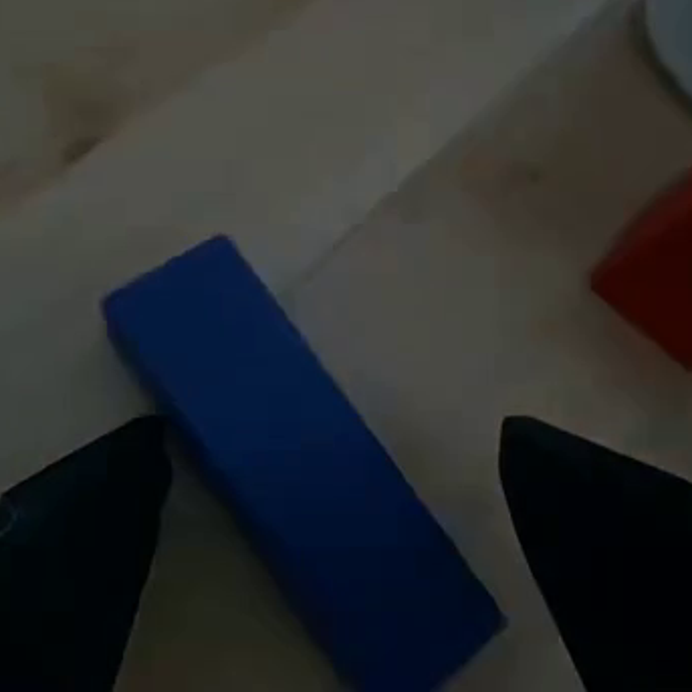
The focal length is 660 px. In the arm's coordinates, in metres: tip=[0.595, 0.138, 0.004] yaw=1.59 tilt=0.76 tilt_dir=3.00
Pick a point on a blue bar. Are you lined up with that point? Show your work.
Blue bar: at (301, 469)
Where the gripper would land if lowered vertically: (338, 442)
Error right in the picture ≈ -0.008 m
Error up in the picture ≈ -0.007 m
Picture right, in the arm's axes = (cos(yaw), sin(yaw)) = (cos(1.59), sin(1.59)) = (-0.019, 1.000)
Picture up, in the arm's axes = (-sin(yaw), cos(yaw)) = (-1.000, -0.019)
Move = error right × picture right + error up × picture up = -0.008 × (-0.019, 1.000) + (-0.007) × (-1.000, -0.019) = (0.007, -0.008) m
Goal = tip + move = (0.595, 0.138) + (0.007, -0.008) = (0.602, 0.130) m
Distance to move = √(0.007² + (-0.008)²) = 0.011 m
Lined up (within 0.02 m)? 0.011 < 0.02, so yes
